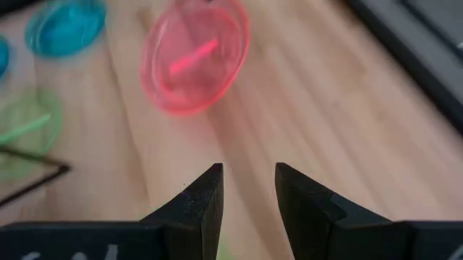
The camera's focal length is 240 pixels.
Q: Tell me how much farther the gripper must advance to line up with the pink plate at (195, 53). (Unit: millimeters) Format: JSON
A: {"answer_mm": 304}
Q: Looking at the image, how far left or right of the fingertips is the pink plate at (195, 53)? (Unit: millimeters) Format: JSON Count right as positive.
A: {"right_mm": -66}
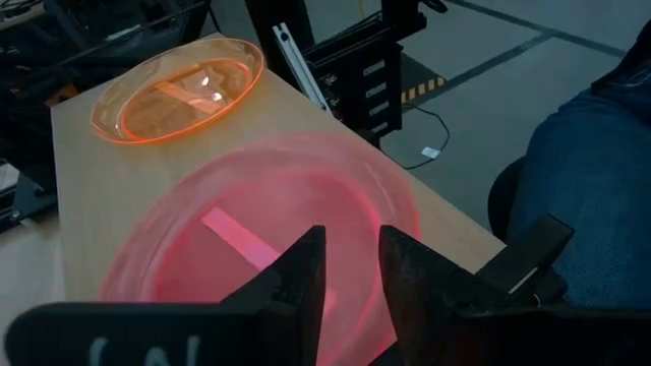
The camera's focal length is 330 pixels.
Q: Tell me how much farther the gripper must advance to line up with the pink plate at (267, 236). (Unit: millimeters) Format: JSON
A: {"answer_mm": 67}
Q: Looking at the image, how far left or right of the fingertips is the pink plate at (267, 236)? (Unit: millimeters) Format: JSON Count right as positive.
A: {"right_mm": -44}
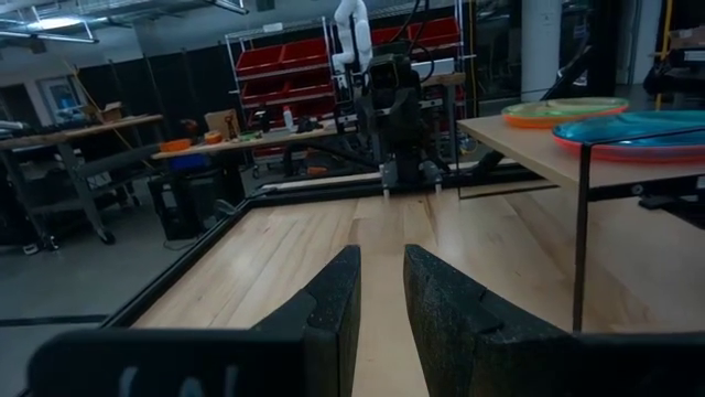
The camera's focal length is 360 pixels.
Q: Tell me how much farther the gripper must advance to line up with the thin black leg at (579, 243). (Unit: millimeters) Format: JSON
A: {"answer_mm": 158}
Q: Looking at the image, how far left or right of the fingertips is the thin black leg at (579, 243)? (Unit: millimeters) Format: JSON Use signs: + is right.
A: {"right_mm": 169}
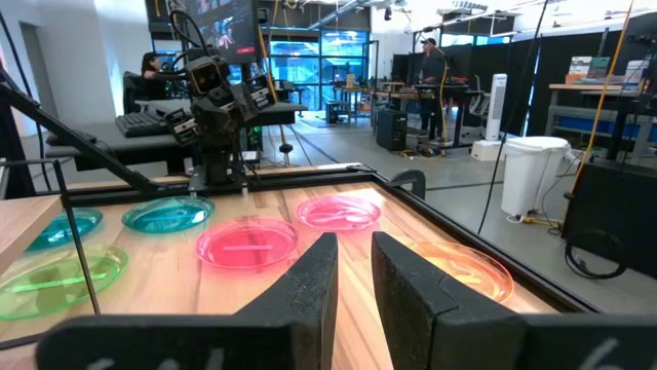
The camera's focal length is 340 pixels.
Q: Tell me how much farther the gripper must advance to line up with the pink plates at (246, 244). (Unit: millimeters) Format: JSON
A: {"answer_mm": 360}
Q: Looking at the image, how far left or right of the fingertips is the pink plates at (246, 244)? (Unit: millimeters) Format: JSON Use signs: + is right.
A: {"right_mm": -134}
